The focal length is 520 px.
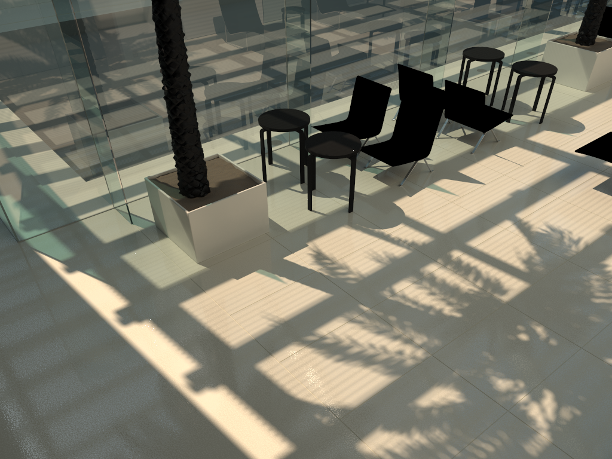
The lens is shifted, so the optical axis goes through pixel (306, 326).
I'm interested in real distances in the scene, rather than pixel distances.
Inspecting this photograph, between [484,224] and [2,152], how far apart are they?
549 centimetres

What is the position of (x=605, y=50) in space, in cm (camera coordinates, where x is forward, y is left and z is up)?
(915, -526, 485)

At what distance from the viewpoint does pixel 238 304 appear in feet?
17.4

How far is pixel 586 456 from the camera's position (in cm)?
399

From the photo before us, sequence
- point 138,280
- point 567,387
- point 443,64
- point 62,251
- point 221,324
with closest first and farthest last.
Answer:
point 567,387 → point 221,324 → point 138,280 → point 62,251 → point 443,64

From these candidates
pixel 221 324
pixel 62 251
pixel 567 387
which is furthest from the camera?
pixel 62 251

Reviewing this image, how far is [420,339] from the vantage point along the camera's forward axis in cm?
492

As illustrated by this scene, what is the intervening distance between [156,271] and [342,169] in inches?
125

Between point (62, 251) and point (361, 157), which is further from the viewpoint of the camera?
point (361, 157)

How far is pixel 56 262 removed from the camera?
231 inches

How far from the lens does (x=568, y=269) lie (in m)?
5.69

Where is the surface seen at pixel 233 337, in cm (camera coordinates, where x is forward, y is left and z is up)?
(496, 69, -11)

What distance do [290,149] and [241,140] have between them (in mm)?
844

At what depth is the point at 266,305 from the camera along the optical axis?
5296mm

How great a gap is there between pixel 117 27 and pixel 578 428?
6000mm

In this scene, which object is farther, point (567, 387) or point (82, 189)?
point (82, 189)

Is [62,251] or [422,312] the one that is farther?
[62,251]

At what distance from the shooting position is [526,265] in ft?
18.9

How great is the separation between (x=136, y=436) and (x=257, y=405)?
100 cm

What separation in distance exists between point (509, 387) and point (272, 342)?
215 cm

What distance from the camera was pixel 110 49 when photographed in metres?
5.66

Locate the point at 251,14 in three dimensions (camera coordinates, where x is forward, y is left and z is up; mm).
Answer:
(6470, 679, 3879)

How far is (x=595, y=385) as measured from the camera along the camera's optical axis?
14.8 feet
